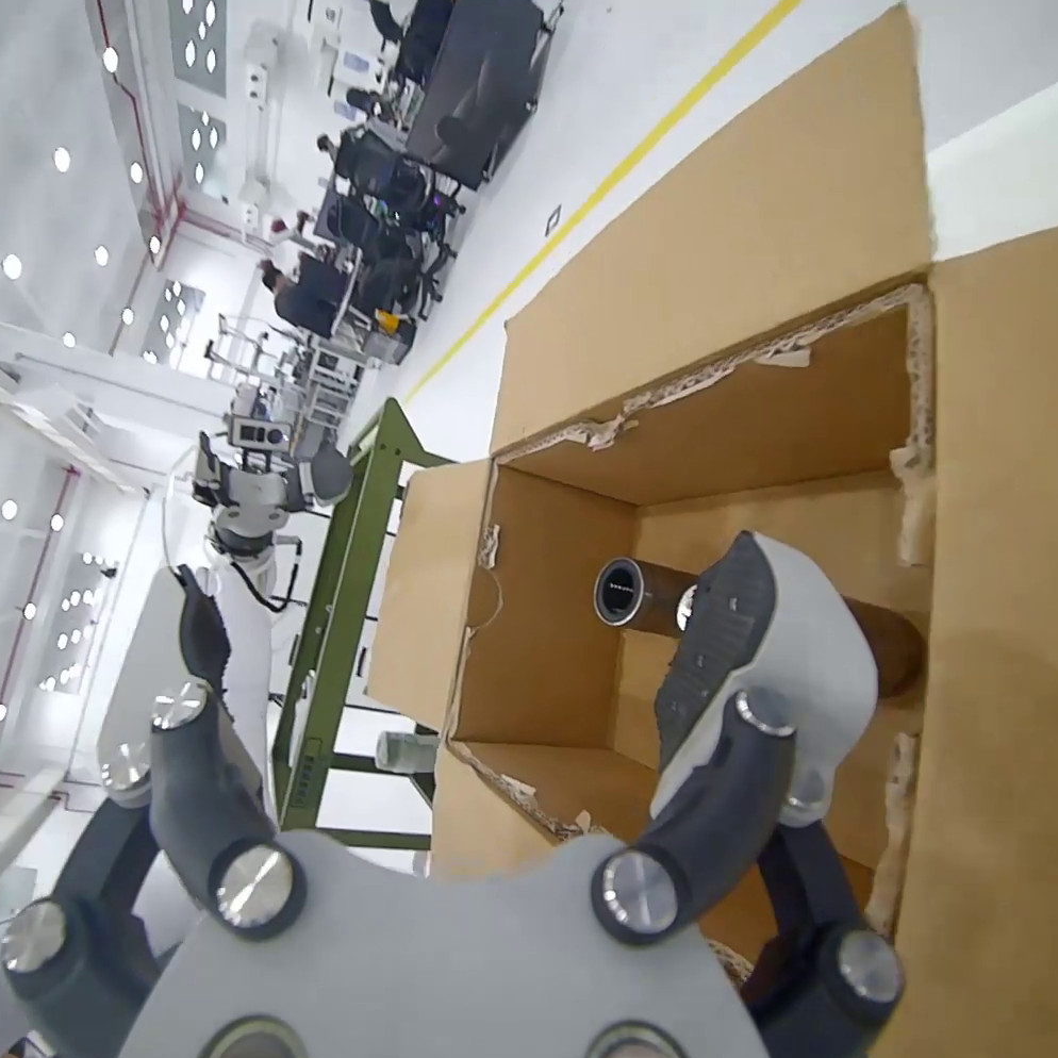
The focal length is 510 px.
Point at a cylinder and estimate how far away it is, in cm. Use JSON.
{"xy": [634, 593], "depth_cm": 35.3}
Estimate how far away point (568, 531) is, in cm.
43.9
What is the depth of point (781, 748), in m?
0.067
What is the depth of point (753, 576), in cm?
8.6
